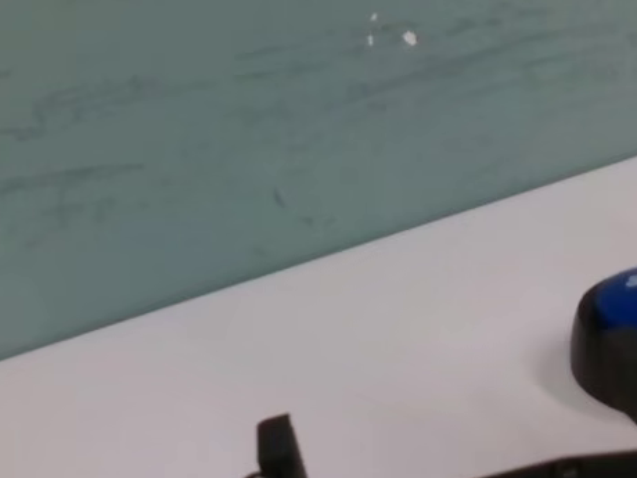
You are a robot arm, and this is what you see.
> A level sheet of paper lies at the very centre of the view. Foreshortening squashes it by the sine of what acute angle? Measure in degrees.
21
